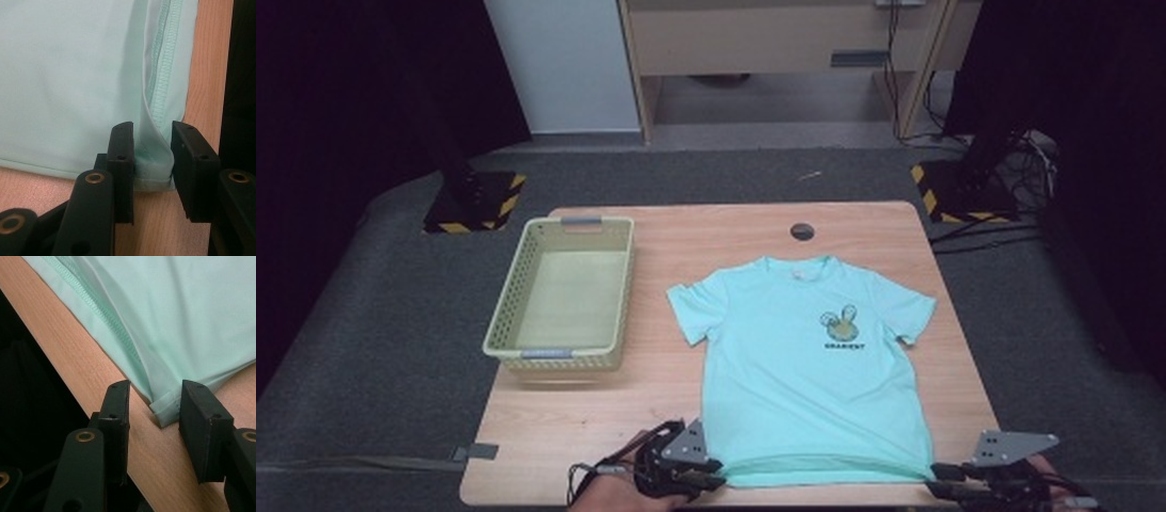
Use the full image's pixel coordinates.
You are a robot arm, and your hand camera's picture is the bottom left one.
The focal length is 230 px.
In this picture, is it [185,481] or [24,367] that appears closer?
[185,481]

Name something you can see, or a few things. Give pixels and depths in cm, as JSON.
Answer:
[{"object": "shirt", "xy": [204, 320], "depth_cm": 12.7}]

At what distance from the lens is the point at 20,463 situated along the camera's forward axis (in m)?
0.189

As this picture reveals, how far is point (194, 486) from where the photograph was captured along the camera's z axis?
11.2cm

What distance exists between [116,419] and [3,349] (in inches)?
8.12

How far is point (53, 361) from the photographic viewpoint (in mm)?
144

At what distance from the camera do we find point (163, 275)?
0.503 feet

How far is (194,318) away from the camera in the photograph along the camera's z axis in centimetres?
12.9

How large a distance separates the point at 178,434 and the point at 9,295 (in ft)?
0.502

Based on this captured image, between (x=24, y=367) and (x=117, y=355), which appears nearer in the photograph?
(x=117, y=355)

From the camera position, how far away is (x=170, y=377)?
4.23 inches

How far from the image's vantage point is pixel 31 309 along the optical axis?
162mm

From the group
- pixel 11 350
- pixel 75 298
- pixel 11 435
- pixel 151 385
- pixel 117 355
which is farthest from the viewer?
pixel 11 350

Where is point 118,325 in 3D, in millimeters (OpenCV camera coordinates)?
(-5, -33, 133)

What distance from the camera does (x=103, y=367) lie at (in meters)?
0.136

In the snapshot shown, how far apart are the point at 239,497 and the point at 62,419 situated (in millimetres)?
160

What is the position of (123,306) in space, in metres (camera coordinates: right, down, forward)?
(-0.003, -0.047, 0.142)

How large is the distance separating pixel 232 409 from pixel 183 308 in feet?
0.211
